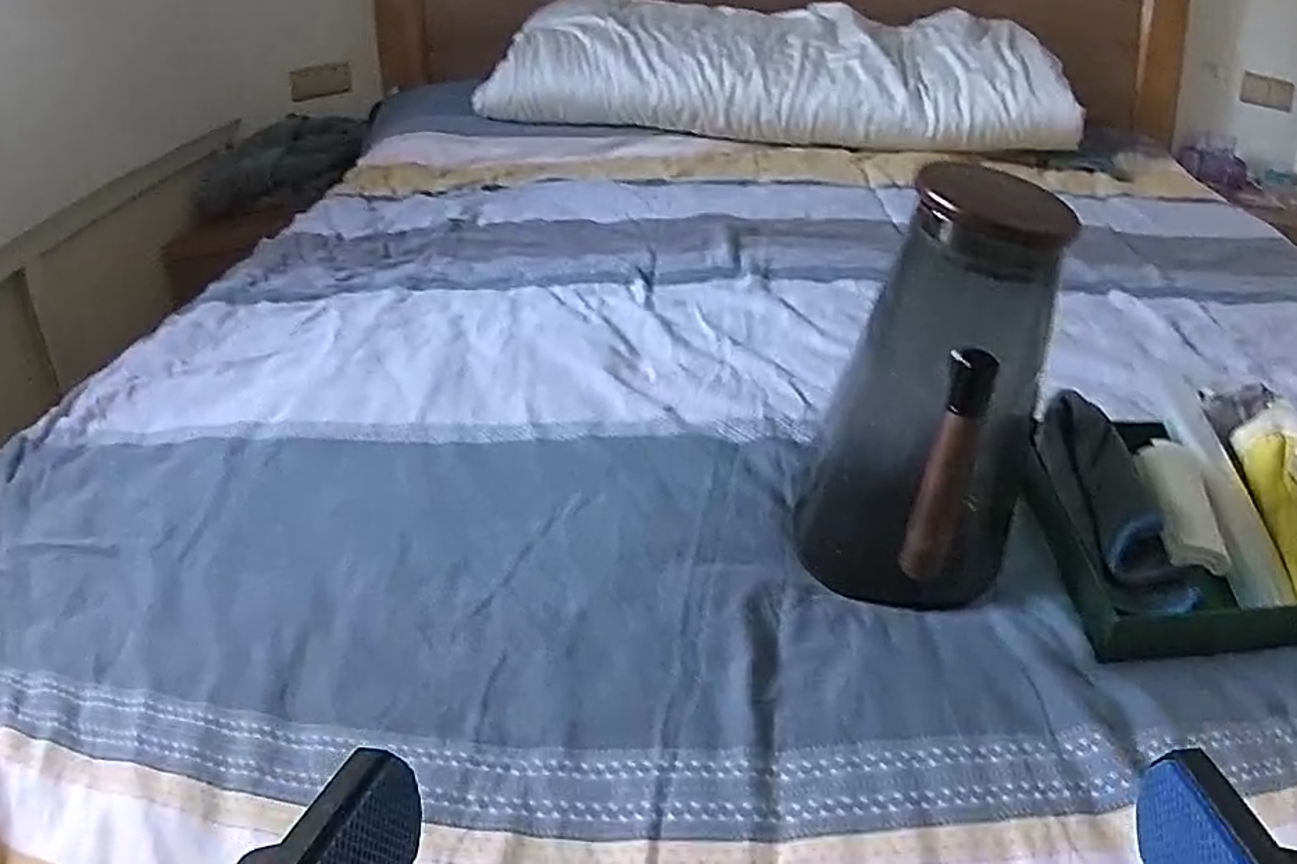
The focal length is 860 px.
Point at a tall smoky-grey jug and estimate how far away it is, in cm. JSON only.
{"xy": [940, 399], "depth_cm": 40.7}
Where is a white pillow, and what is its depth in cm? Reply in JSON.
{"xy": [788, 72], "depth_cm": 133.1}
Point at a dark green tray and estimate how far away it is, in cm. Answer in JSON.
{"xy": [1281, 628], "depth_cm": 44.9}
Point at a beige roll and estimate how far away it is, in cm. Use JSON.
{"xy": [1190, 503], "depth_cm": 50.0}
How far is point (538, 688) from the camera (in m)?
0.429
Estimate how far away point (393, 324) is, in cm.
81.1
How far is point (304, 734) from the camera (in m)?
0.390
